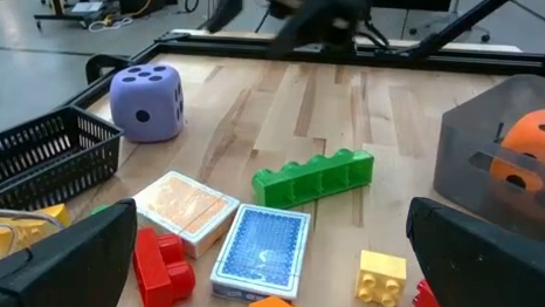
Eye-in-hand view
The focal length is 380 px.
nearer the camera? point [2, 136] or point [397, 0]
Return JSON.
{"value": "point [2, 136]"}
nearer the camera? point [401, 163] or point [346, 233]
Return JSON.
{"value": "point [346, 233]"}
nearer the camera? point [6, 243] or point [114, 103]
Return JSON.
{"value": "point [6, 243]"}
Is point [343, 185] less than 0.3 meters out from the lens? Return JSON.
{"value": false}
